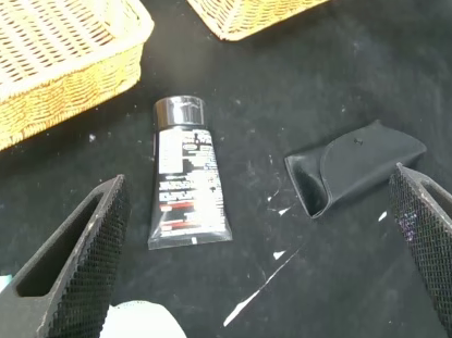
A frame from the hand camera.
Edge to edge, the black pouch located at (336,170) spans 2.6 in.
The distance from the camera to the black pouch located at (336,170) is 14.8 in.
